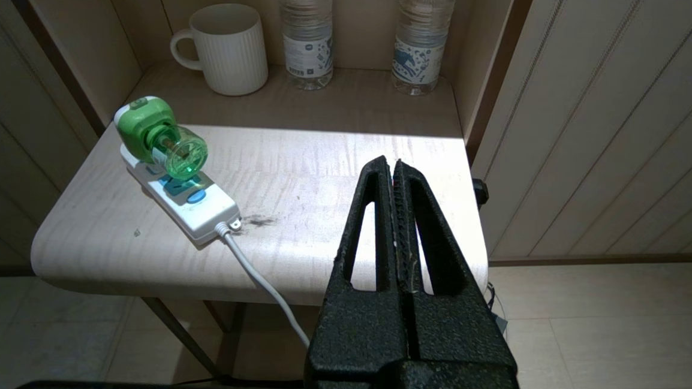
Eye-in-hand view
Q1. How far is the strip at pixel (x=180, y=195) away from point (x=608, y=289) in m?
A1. 1.344

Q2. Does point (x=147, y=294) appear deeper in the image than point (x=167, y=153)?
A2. yes

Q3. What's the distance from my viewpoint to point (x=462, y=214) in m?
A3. 0.430

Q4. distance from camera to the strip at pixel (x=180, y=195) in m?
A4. 0.408

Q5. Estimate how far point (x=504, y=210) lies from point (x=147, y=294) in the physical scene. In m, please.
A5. 0.843

